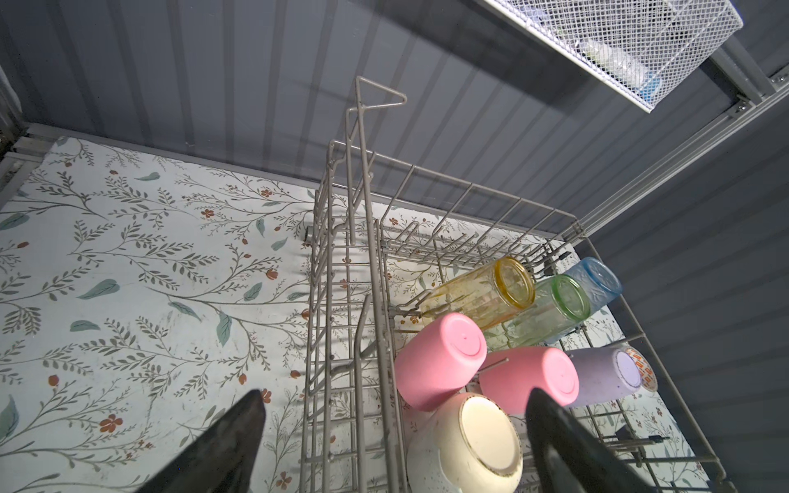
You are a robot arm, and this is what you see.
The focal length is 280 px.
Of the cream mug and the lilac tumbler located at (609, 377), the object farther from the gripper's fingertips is the lilac tumbler.
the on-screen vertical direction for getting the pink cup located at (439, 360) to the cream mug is down
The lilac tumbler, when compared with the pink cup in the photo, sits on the right.
